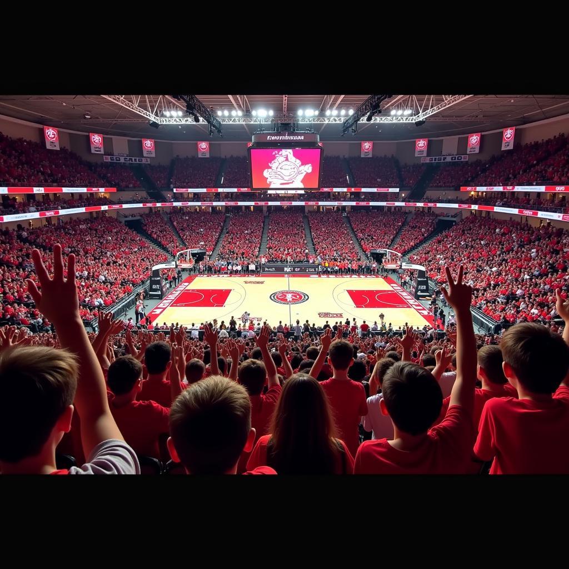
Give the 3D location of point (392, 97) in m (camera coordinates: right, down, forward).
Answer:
(7.24, -12.52, 24.77)

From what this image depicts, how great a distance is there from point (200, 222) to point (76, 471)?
40396 mm

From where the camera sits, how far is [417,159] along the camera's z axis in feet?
141

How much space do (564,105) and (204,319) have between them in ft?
86.2

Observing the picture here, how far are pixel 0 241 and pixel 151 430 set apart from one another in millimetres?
25332

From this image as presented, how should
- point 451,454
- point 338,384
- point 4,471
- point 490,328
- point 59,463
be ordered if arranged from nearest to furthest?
point 4,471, point 451,454, point 59,463, point 338,384, point 490,328

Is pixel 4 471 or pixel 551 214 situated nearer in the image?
pixel 4 471

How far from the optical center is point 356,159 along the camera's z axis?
45.0 m

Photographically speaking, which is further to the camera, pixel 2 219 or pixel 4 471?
pixel 2 219

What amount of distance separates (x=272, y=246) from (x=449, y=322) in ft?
65.1

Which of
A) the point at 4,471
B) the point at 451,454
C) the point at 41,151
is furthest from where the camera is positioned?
the point at 41,151

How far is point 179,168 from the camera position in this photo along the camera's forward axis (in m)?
43.4

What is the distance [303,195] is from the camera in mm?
41344

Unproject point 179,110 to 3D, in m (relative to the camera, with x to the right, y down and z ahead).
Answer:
(-8.11, -13.48, 28.62)

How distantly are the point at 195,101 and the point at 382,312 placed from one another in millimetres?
15710

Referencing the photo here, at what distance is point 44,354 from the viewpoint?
1.32 metres

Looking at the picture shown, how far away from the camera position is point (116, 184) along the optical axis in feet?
120

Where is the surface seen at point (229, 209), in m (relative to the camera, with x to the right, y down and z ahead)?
(-6.65, -8.99, 44.50)

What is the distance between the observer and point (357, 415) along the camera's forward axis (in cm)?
353

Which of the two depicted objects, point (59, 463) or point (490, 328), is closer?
point (59, 463)

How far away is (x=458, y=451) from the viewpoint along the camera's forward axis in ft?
6.18

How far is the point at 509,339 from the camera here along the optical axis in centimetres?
227

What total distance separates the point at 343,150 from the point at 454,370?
4306 cm
